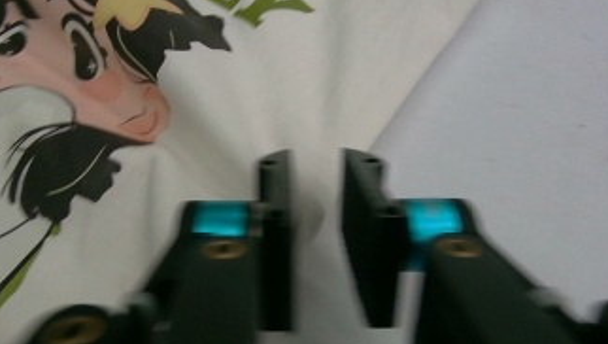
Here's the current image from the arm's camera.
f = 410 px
Operator: Depth to the spot at (51, 25), please.
Robot: 17 centimeters
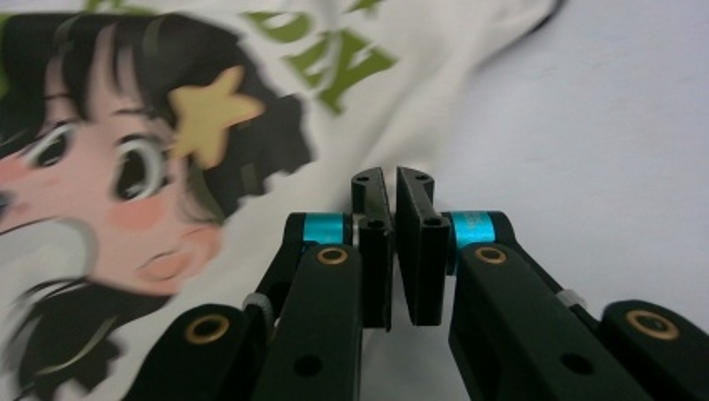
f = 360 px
Operator: Depth to the spot at (22, 370), please.
Robot: 10 centimeters
